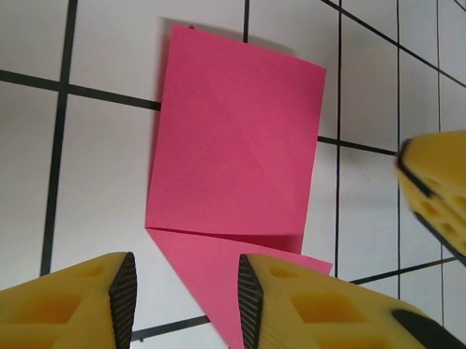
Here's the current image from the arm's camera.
Operator: Along the line the hand is pointing, how far ahead of the fingertips does the paper at pixel (x=241, y=105) lie?
[A] 26.0 centimeters [B] 16.9 centimeters [C] 11.0 centimeters [D] 40.0 centimeters
Robot: [C]
Operator: Estimate how far the paper at pixel (x=241, y=105) sits to the left or right of the gripper tips.
[A] 2.9 centimeters to the right [B] 2.9 centimeters to the left
Robot: [A]
